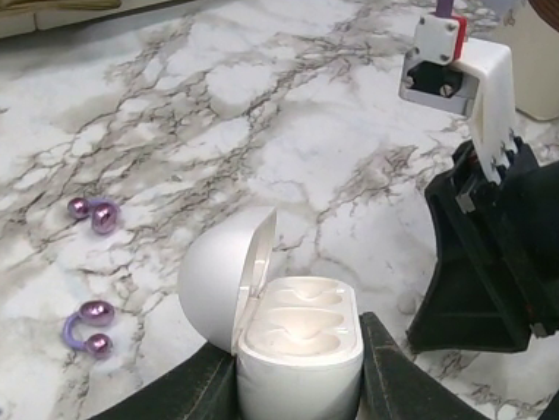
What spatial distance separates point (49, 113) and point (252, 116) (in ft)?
0.469

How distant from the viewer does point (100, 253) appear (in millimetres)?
344

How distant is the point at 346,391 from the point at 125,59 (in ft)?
1.332

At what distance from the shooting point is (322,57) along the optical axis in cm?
52.9

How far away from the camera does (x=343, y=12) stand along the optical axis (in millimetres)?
588

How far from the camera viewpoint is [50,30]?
454 millimetres

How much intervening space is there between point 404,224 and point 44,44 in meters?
0.295

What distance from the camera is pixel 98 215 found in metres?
0.343

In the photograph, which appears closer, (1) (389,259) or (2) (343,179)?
(1) (389,259)

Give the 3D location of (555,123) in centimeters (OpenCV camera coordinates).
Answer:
(28.1, -8.8, 56.7)

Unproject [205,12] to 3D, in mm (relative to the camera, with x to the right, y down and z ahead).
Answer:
(-63, -172, 523)

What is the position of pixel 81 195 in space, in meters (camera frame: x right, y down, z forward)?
(-0.122, -0.008, 0.367)

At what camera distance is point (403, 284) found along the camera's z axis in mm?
387

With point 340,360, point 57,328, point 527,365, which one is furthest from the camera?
point 527,365

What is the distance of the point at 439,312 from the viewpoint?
317 millimetres

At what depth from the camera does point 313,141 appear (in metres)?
0.455

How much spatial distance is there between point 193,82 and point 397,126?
0.173 m

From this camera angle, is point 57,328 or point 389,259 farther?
point 389,259

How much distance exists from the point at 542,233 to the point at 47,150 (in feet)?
0.988

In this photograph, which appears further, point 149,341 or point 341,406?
point 149,341

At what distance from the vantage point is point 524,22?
523 millimetres

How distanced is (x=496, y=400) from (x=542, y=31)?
13.31 inches

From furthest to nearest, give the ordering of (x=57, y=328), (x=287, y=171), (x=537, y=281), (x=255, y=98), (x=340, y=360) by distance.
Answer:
(x=255, y=98), (x=287, y=171), (x=57, y=328), (x=537, y=281), (x=340, y=360)
